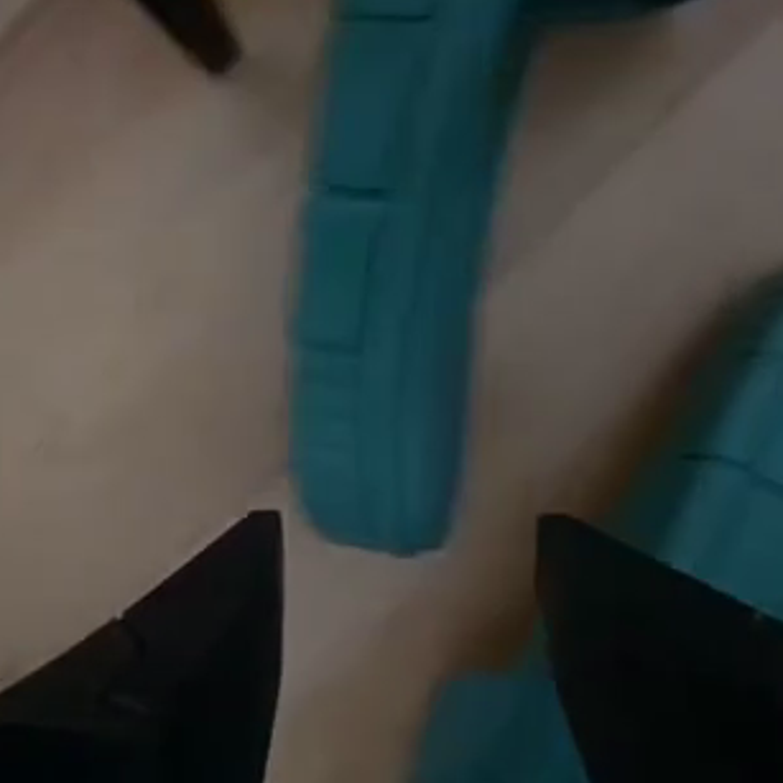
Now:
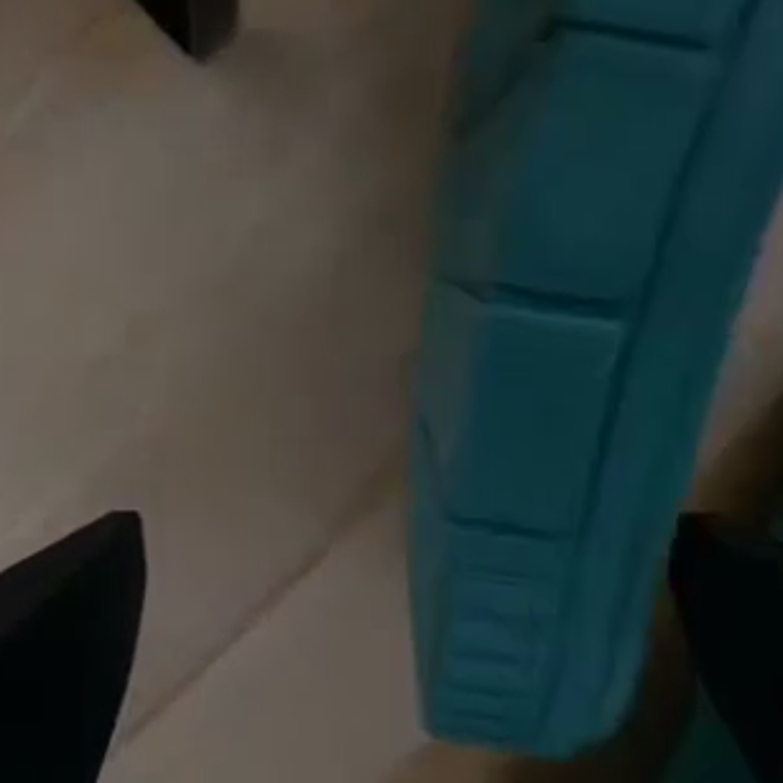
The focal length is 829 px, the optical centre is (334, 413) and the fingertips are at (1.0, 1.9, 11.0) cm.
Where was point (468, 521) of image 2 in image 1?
[311, 344]
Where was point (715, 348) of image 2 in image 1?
[474, 230]
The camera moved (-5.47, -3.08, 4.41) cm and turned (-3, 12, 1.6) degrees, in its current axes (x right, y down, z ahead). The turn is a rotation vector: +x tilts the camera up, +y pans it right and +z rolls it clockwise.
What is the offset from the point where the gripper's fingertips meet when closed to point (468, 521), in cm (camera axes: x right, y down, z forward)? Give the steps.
Match in image 1: (311, 344)
Lens distortion: small
With the camera's turn undone = (311, 344) rotated by (3, -12, -1.6) degrees = (130, 300)
Shift in x = 130 - 468 = -338 px
Pixels from centre = 130 - 334 = -204 px
Depth = (focal length * move right - pixels from centre * move ahead) / shift = (829 * (-5.47) - (-204) * 4.41) / (-338) = (-4534.63 - (-899.64)) / (-338) = -3634.99 / (-338) = 10.8 cm
Right of the camera = (x - centre x) * depth / focal length = (468 - 334) * 10.8 / 829 = 1.7 cm
Down from the camera = (y - centre y) * depth / focal length = (521 - 413) * 10.8 / 829 = 1.4 cm
From the fingertips = (right, down, depth) - fingertips = (1.7, 1.4, 10.8) - (1.0, 1.9, 11.0) = (0.7, -0.5, -0.2) cm
Is that point where the fingertips would close? yes
